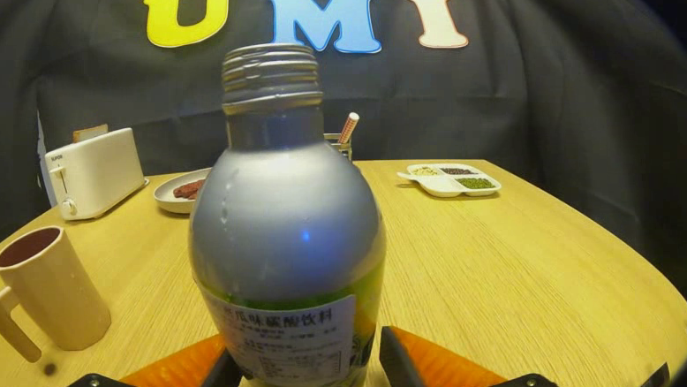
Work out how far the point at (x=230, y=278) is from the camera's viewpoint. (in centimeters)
That's 7.0 cm.
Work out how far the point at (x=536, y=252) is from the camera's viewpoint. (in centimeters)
That's 27.5 cm.
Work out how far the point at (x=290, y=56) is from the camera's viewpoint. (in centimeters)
That's 7.4 cm.
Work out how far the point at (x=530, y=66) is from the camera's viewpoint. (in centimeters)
That's 64.8 cm.
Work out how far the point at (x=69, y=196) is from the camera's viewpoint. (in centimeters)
That's 36.3 cm.
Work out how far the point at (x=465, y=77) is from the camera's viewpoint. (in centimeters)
That's 70.7 cm.
